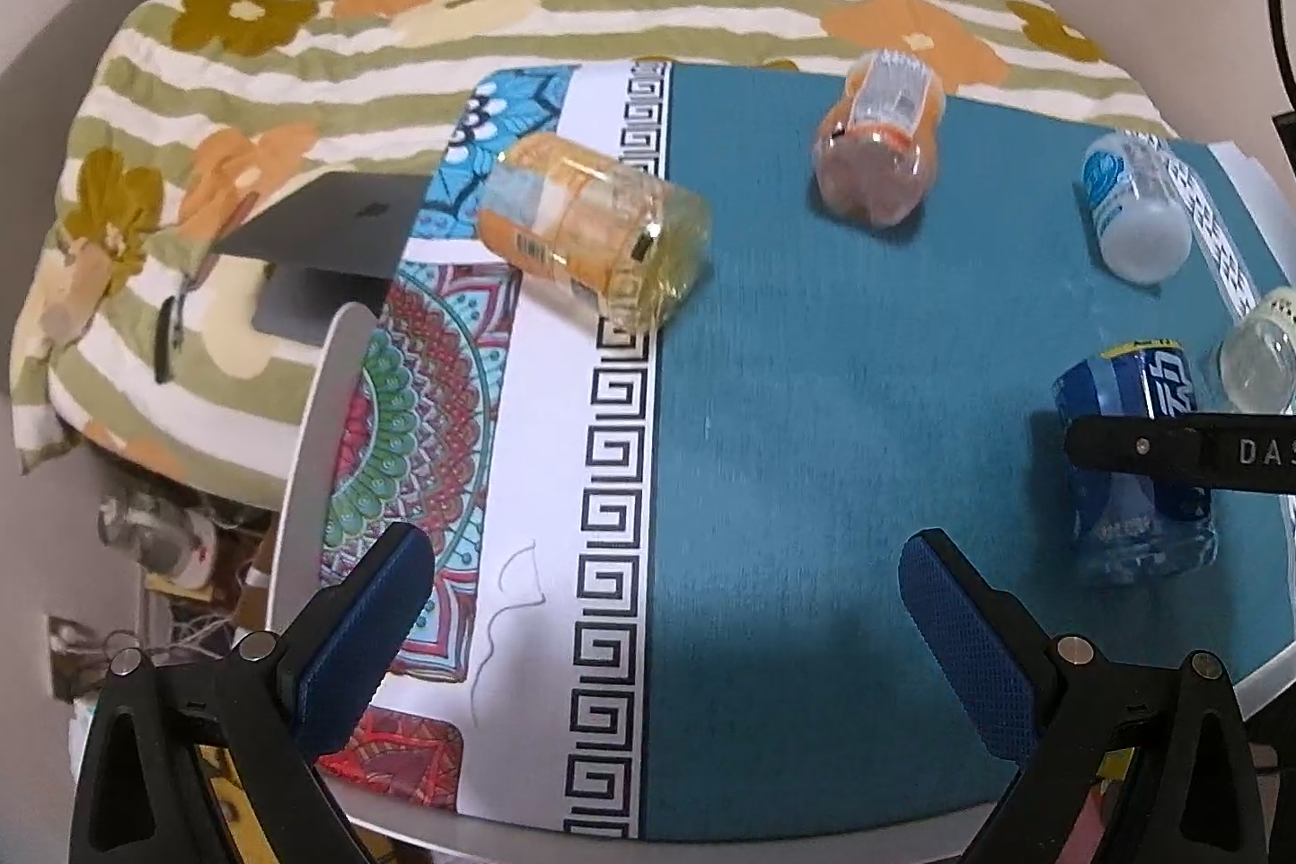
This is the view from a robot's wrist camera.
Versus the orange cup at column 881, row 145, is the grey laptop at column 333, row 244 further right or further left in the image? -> left
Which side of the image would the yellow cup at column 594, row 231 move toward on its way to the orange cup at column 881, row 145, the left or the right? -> right
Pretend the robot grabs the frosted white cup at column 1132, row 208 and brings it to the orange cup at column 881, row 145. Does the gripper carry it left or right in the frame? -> left
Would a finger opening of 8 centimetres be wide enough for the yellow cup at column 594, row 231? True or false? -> true
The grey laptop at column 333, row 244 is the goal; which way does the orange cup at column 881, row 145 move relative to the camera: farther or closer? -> farther
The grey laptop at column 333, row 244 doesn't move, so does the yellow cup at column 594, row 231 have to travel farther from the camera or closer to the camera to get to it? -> farther
